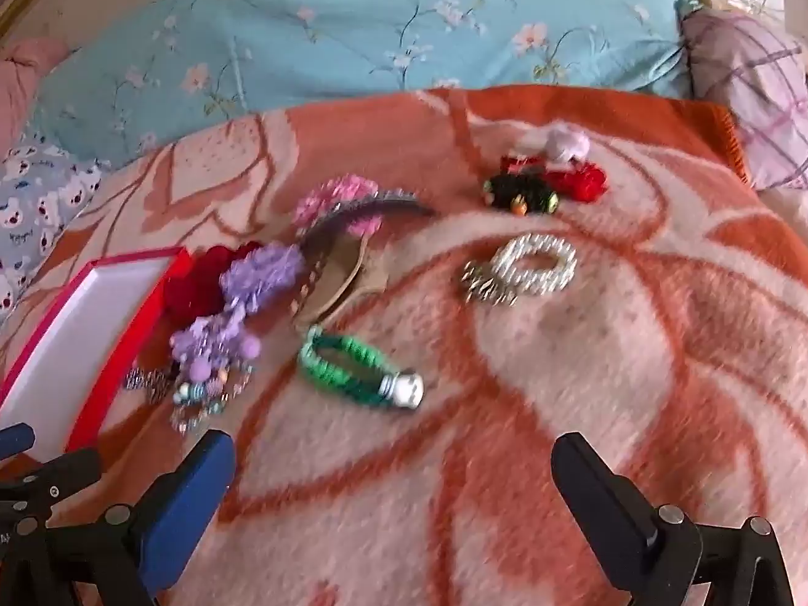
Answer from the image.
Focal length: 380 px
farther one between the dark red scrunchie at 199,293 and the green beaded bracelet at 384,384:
The dark red scrunchie
